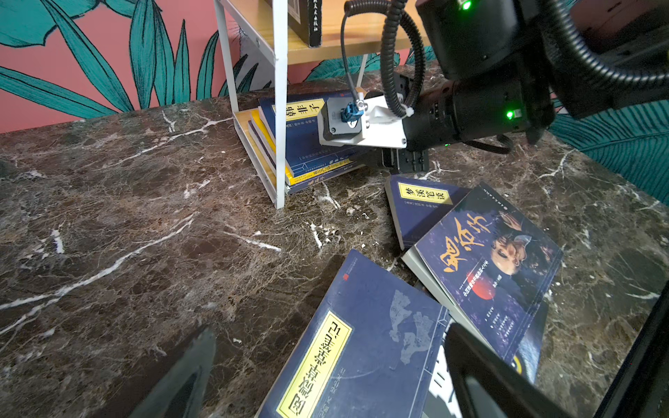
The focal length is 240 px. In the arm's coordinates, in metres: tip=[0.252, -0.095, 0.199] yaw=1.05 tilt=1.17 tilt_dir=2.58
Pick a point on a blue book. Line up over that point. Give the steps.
Blue book: pixel (359, 366)
Going straight down, the gripper lands at: (307, 382)
Offset right in the picture ≈ 0.051 m
Offset up in the picture ≈ 0.012 m
Picture right, in the arm's axes = (cos(yaw), sin(yaw)) = (cos(1.05), sin(1.05)) = (0.498, 0.867)
Picture up, in the arm's axes = (-sin(yaw), cos(yaw)) = (-0.867, 0.498)
Move = offset right × picture right + offset up × picture up = 0.051 × (0.498, 0.867) + 0.012 × (-0.867, 0.498) = (0.015, 0.050) m
Target = tip + move = (0.252, -0.095) + (0.015, 0.050) = (0.267, -0.045) m
Distance to move = √(0.015² + 0.050²) = 0.052 m
Lined up to begin with (within 0.02 m)? 0.052 ≥ 0.02, so no
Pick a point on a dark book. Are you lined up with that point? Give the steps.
Dark book: pixel (484, 260)
Going straight down, the gripper lands at: (307, 382)
Offset right in the picture ≈ 0.226 m
Offset up in the picture ≈ 0.120 m
Picture right, in the arm's axes = (cos(yaw), sin(yaw)) = (cos(1.05), sin(1.05)) = (0.498, 0.867)
Picture up, in the arm's axes = (-sin(yaw), cos(yaw)) = (-0.867, 0.498)
Move = offset right × picture right + offset up × picture up = 0.226 × (0.498, 0.867) + 0.120 × (-0.867, 0.498) = (0.009, 0.256) m
Target = tip + move = (0.252, -0.095) + (0.009, 0.256) = (0.261, 0.161) m
Distance to move = √(0.009² + 0.256²) = 0.256 m
Lined up (within 0.02 m)? 0.256 ≥ 0.02, so no
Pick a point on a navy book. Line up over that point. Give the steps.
Navy book: pixel (310, 155)
Going straight down, the gripper lands at: (307, 382)
Offset right in the picture ≈ -0.009 m
Offset up in the picture ≈ 0.236 m
Picture right, in the arm's axes = (cos(yaw), sin(yaw)) = (cos(1.05), sin(1.05)) = (0.498, 0.867)
Picture up, in the arm's axes = (-sin(yaw), cos(yaw)) = (-0.867, 0.498)
Move = offset right × picture right + offset up × picture up = -0.009 × (0.498, 0.867) + 0.236 × (-0.867, 0.498) = (-0.209, 0.110) m
Target = tip + move = (0.252, -0.095) + (-0.209, 0.110) = (0.043, 0.015) m
Distance to move = √((-0.209)² + 0.110²) = 0.236 m
Lined up to begin with (within 0.02 m)? 0.236 ≥ 0.02, so no
